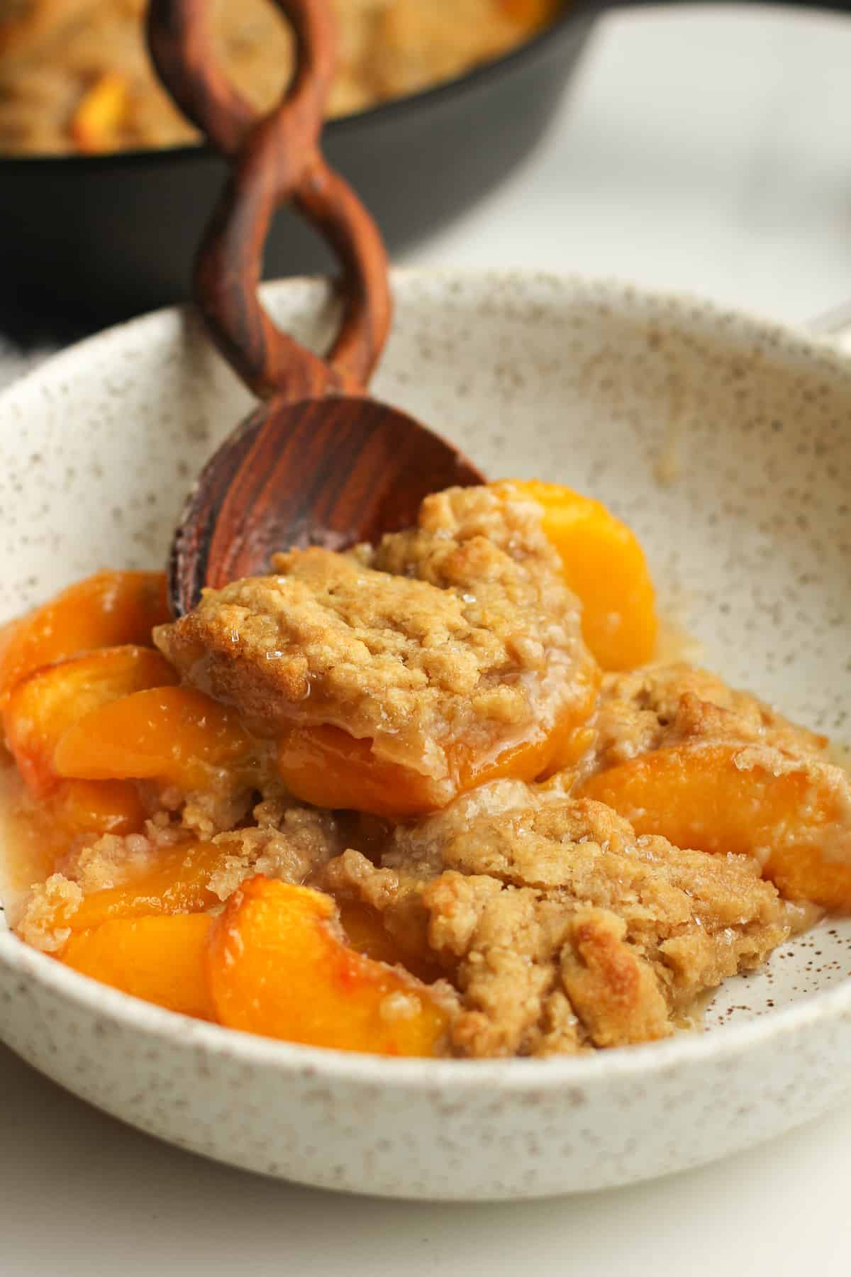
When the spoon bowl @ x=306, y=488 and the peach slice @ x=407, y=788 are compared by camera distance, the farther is the spoon bowl.
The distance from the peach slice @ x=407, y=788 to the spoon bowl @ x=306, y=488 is 0.091 metres.
